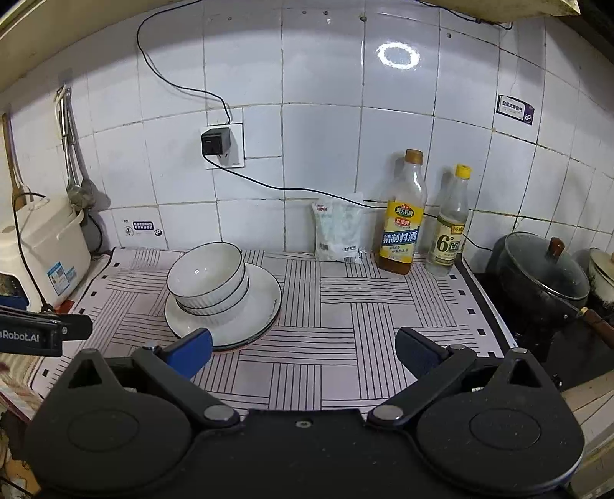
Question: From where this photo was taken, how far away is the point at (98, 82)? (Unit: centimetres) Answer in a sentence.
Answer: From the viewpoint of this photo, the point at (98, 82) is 41.0 centimetres away.

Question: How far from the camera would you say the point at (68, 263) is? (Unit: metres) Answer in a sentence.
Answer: The camera sees the point at (68, 263) at a depth of 0.489 metres.

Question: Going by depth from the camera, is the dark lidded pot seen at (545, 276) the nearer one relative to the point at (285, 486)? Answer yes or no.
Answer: no

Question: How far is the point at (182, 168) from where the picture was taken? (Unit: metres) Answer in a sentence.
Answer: The estimated depth of the point at (182, 168) from the camera is 0.548 metres.

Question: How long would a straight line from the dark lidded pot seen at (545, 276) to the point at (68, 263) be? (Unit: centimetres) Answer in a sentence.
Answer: The Euclidean distance from the dark lidded pot seen at (545, 276) to the point at (68, 263) measures 100.6 centimetres.

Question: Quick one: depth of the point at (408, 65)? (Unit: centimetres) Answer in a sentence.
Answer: Seen from the camera, the point at (408, 65) lies at a depth of 41.0 centimetres.

